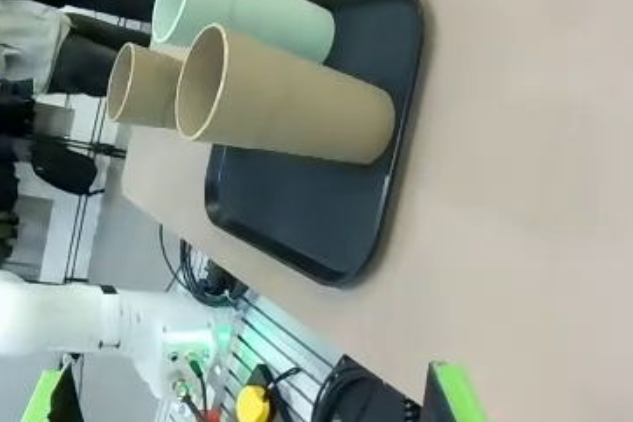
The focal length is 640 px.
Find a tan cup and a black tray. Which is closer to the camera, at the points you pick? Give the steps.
Tan cup: pixel (250, 95), depth ≈ 42.6 cm
Black tray: pixel (308, 211), depth ≈ 58.8 cm
Depths: 42.6 < 58.8
Closer to the camera: tan cup
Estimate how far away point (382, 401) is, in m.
0.651
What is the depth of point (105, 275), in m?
4.144
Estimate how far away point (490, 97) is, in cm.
41.0
